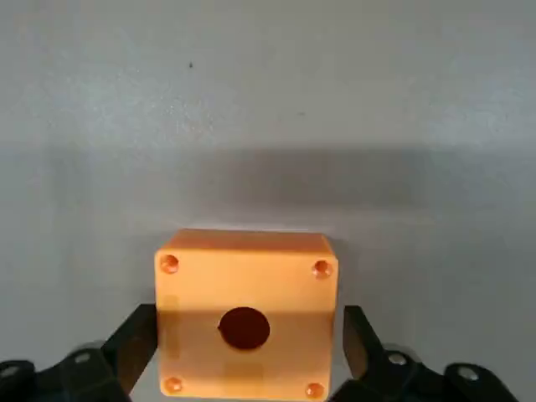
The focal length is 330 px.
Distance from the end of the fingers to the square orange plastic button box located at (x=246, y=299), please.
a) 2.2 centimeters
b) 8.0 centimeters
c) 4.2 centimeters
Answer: a) 2.2 centimeters
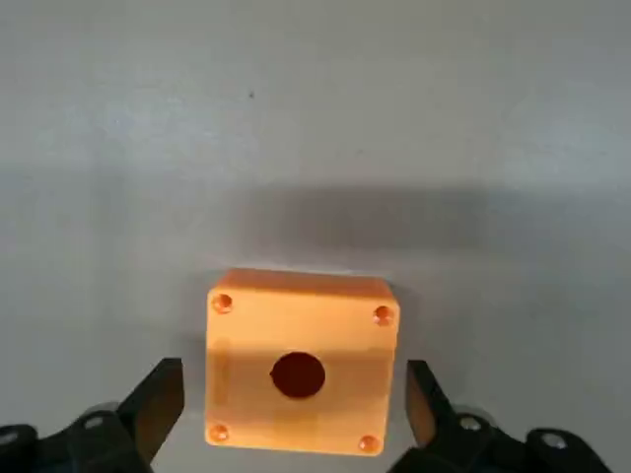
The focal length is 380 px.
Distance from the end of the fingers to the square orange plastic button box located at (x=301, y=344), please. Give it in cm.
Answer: 1.0 centimeters
